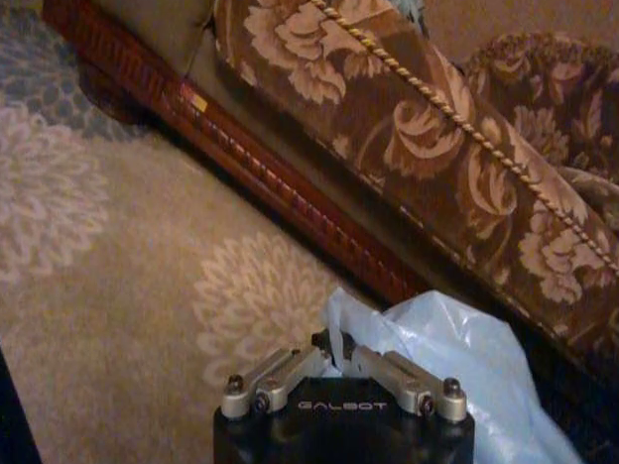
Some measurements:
point 207,27 camera depth:
622 millimetres.
depth at point 22,297:
428 millimetres.
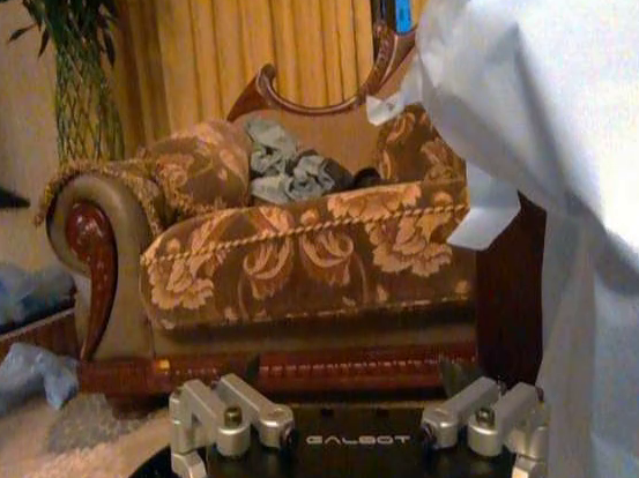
point 149,49 camera depth:
2564 millimetres.
depth at point 94,65:
2063 millimetres.
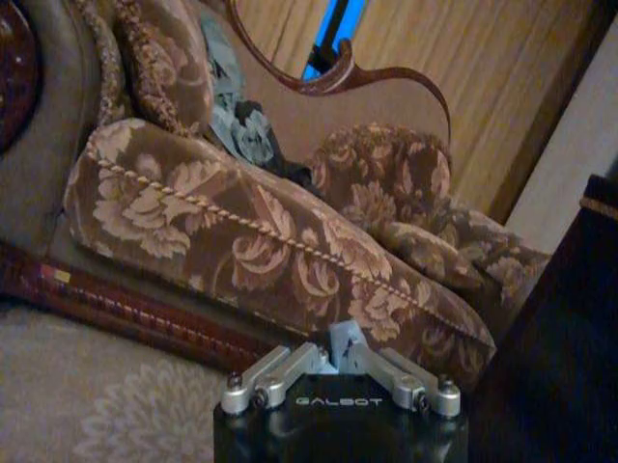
point 212,246 camera depth:
707 millimetres.
depth at point 414,58:
2337 millimetres.
